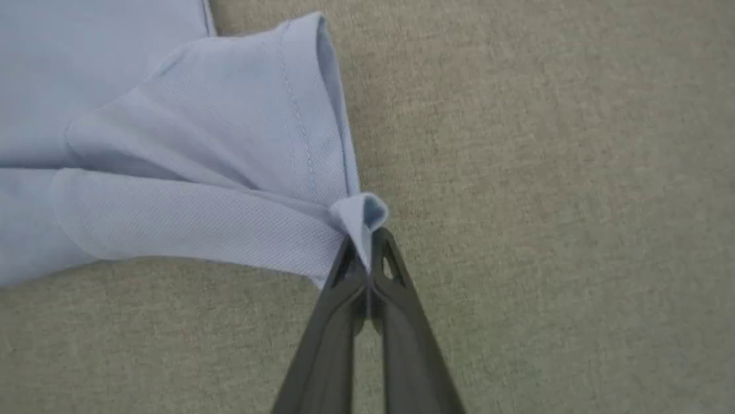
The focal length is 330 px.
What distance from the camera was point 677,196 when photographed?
143 millimetres

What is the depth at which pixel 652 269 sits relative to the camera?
0.138 meters

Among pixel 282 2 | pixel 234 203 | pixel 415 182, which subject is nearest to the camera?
pixel 234 203

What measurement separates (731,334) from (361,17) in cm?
22.4

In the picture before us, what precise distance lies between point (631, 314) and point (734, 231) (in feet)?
0.214

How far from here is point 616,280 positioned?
0.138 metres

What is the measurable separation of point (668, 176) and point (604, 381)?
95 mm

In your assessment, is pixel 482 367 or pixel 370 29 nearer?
pixel 482 367

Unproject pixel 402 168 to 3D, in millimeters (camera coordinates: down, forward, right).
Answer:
(-17, 146, 16)

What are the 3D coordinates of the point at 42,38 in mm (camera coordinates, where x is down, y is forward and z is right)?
(-87, 157, -168)

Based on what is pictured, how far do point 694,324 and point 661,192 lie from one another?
5.8 centimetres

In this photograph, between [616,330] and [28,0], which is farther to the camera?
[28,0]

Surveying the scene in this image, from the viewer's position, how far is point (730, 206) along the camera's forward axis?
0.465ft

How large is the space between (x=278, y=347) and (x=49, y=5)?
0.211 m

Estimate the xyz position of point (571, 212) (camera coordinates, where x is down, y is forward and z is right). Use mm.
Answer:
(2, 142, 89)

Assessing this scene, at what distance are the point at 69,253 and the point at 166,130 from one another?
0.217 feet

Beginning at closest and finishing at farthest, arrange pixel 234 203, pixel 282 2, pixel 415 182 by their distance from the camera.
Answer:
pixel 234 203
pixel 415 182
pixel 282 2

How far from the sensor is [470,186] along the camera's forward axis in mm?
144

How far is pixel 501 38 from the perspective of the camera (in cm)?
15.9

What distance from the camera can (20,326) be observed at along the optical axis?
14.1 cm

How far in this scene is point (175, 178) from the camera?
139 millimetres

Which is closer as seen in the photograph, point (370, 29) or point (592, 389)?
point (592, 389)

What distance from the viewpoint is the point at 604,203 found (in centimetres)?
14.2
